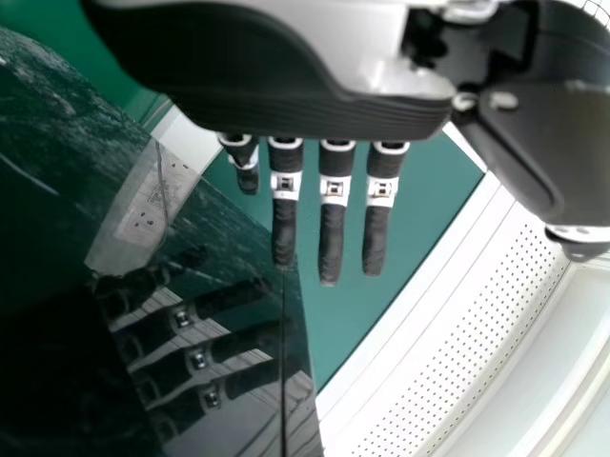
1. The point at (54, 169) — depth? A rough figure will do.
about 13 centimeters
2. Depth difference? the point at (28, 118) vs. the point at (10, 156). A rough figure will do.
about 4 centimeters
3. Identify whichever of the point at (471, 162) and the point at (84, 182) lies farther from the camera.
the point at (471, 162)
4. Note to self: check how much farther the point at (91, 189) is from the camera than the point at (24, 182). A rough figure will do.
about 4 centimeters
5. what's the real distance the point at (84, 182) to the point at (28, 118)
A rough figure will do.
about 5 centimeters
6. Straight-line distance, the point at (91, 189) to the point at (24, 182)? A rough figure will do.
about 4 centimeters
